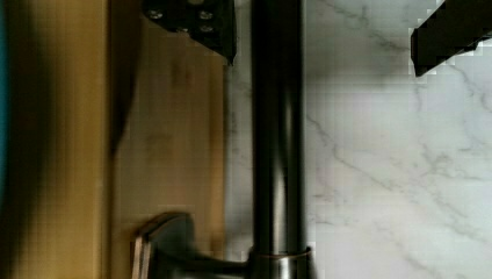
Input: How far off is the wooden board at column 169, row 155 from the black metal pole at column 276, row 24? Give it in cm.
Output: 7 cm
